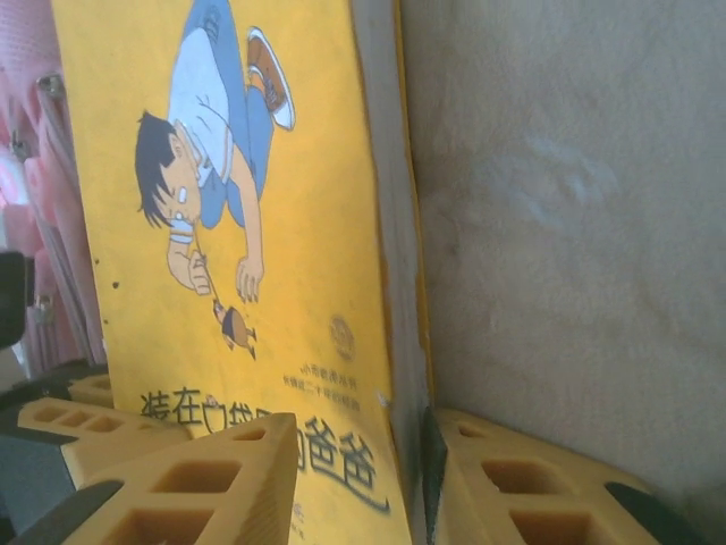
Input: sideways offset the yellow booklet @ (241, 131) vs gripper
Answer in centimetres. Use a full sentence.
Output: The lateral shift required before the jaws line up with the yellow booklet @ (241, 131) is 2.9 centimetres left.
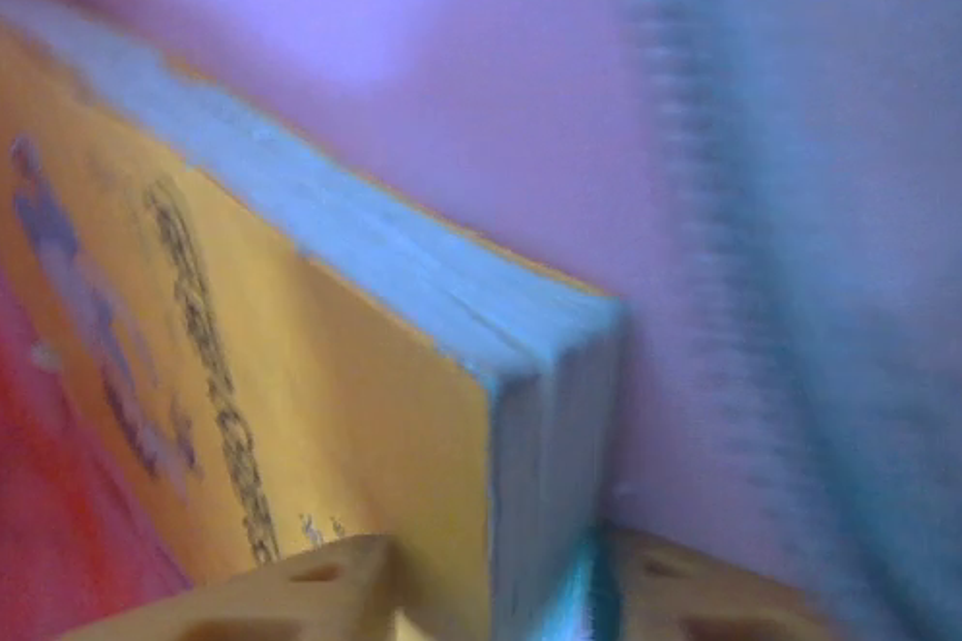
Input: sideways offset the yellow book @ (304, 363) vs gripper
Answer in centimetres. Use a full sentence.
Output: The lateral shift required before the jaws line up with the yellow book @ (304, 363) is 2.3 centimetres left.
